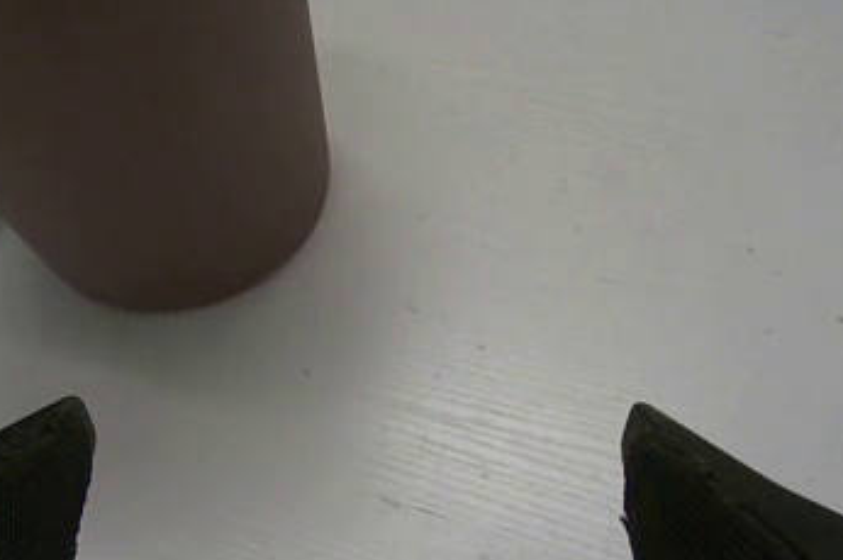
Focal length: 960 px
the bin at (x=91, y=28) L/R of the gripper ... left
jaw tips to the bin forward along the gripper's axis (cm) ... 16.3
